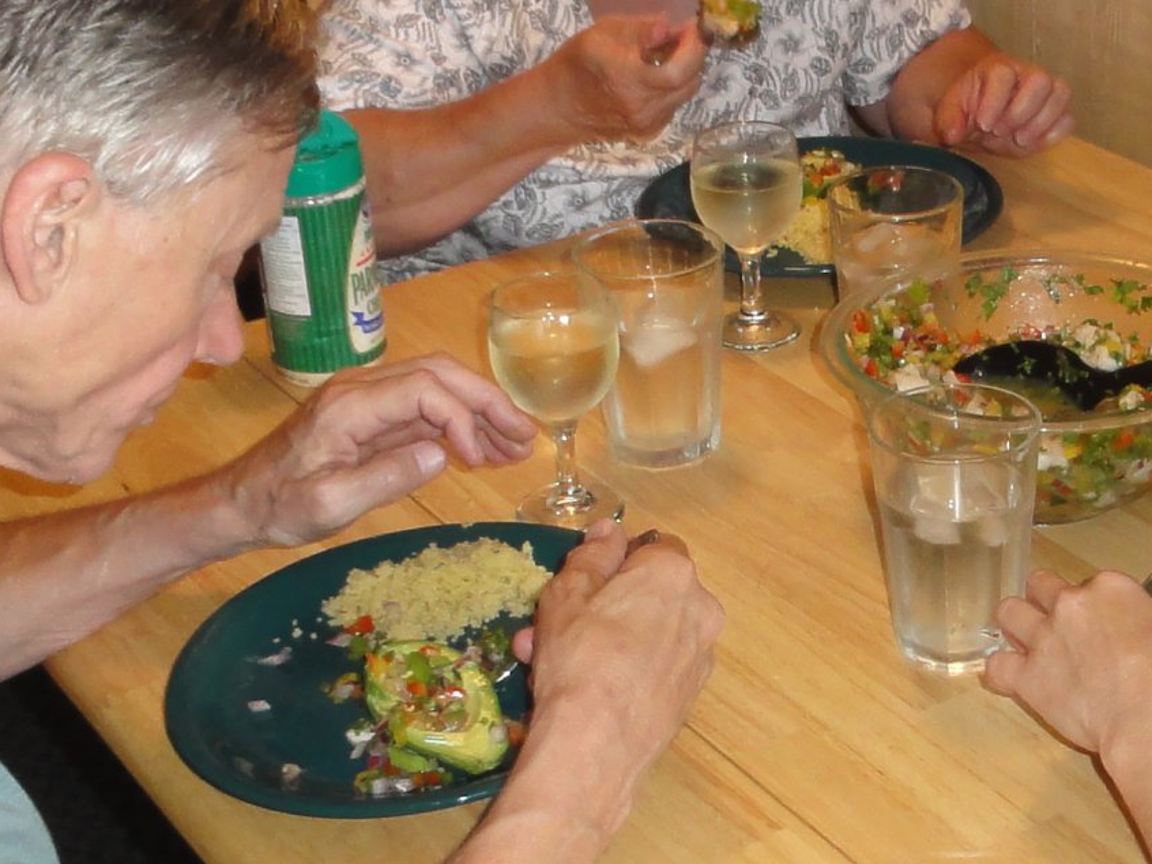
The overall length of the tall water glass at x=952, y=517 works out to 0.5 feet.
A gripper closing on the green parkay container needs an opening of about 0.2 feet.
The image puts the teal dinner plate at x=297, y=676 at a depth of 5.8 feet.
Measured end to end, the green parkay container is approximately 0.6 feet.
